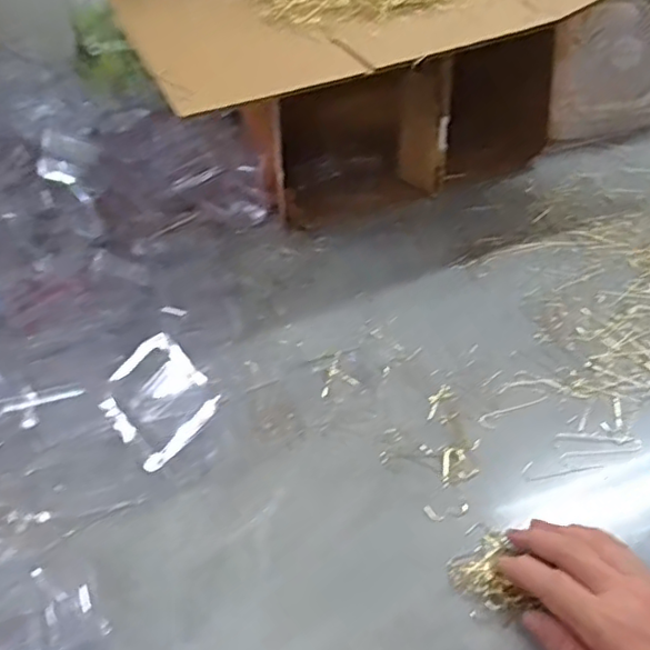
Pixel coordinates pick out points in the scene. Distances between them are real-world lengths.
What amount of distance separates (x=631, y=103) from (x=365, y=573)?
2.540ft

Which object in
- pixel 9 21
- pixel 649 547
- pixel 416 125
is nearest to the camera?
pixel 649 547

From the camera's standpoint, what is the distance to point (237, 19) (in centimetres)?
70.0

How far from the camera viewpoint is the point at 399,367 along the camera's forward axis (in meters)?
0.581

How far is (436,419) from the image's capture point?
52.8 cm

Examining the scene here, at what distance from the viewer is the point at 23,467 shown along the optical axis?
52.0cm

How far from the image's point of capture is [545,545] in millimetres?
396

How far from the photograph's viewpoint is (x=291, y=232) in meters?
0.771

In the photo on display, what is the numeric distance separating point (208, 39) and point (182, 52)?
0.039 meters

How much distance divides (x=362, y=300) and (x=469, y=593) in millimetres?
330

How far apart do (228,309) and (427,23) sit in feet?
1.135

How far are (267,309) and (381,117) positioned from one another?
1.149 feet

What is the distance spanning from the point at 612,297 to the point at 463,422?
22.5cm

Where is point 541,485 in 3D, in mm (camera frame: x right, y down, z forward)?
(160, 119, 468)

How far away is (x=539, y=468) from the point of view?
1.570 feet

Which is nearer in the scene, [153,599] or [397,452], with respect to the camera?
[153,599]

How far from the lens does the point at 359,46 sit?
2.062 feet

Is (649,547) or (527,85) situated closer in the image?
(649,547)

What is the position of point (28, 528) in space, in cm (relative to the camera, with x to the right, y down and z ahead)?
(-20.5, 14.2, 47.3)

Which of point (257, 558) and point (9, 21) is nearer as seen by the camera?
point (257, 558)

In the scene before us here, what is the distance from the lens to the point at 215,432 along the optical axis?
53.7cm

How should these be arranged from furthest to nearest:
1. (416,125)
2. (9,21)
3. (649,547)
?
(9,21), (416,125), (649,547)

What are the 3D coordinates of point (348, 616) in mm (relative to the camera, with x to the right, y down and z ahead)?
(15, 188, 416)
